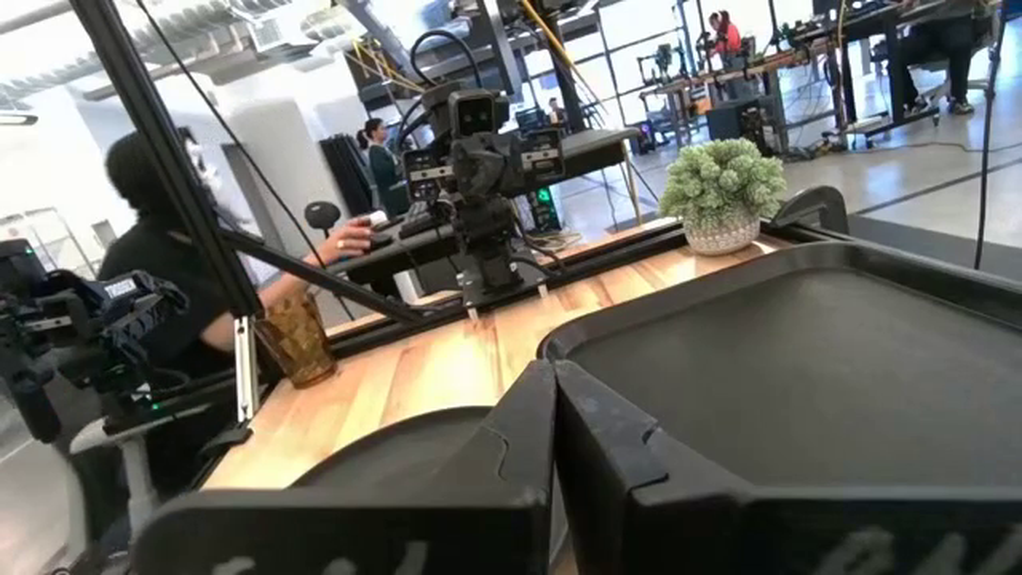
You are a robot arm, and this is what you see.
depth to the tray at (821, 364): 0.404 meters.
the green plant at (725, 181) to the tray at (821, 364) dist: 0.291 meters.
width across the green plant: 0.097 meters.
